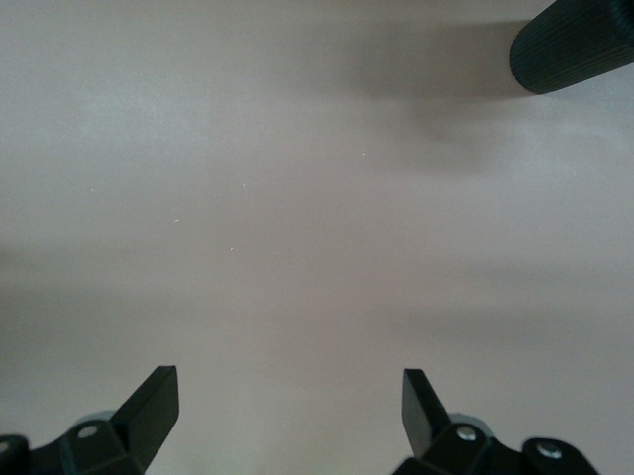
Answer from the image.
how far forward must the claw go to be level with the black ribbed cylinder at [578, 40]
0.22 m
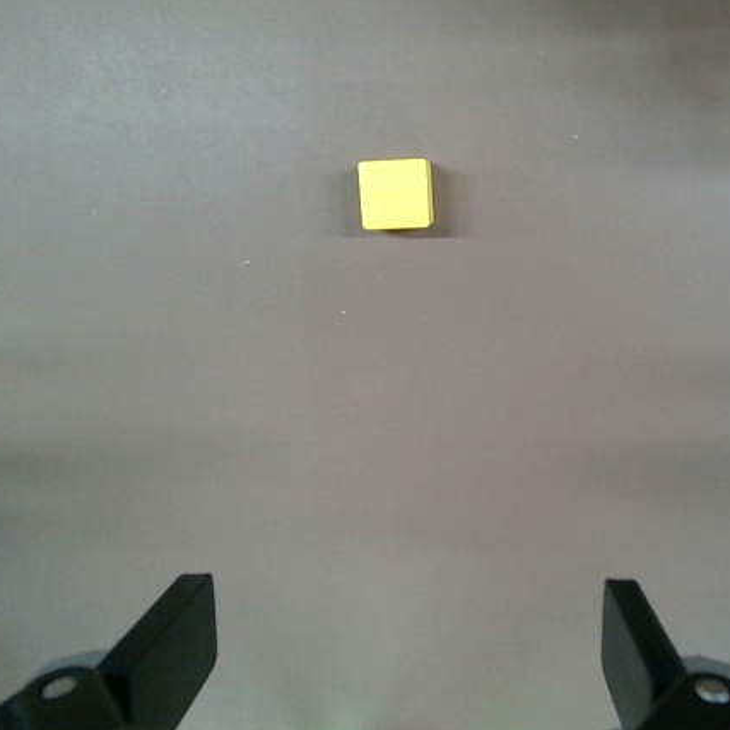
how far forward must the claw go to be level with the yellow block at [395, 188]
0.33 m
